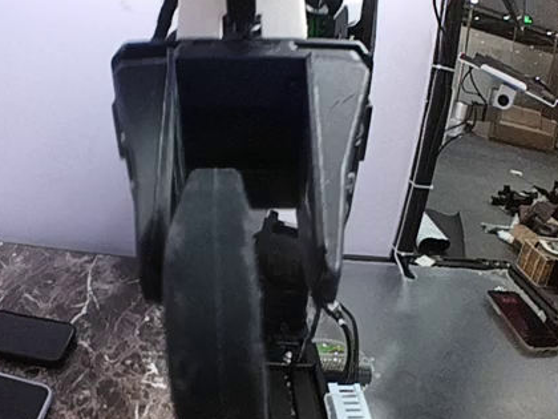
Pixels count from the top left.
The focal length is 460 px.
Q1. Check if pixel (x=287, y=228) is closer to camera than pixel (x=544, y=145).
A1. yes

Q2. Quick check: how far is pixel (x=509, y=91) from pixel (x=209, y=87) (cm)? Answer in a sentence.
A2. Taking depth into account, pixel (x=509, y=91) and pixel (x=209, y=87) are 82.4 centimeters apart.

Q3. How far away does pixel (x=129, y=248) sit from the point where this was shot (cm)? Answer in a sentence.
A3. Pixel (x=129, y=248) has a depth from the camera of 77.0 centimeters.

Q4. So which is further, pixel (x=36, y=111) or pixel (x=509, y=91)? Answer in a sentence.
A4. Comparing pixel (x=36, y=111) with pixel (x=509, y=91), the object at greater depth is pixel (x=509, y=91).

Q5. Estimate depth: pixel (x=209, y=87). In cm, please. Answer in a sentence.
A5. In this image, the depth of pixel (x=209, y=87) is roughly 15.8 centimeters.

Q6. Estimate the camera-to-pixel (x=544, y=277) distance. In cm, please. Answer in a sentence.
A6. The estimated depth of pixel (x=544, y=277) from the camera is 265.0 centimeters.

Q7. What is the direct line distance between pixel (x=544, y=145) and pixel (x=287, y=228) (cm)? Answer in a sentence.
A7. The direct distance between pixel (x=544, y=145) and pixel (x=287, y=228) works out to 705.4 centimeters.

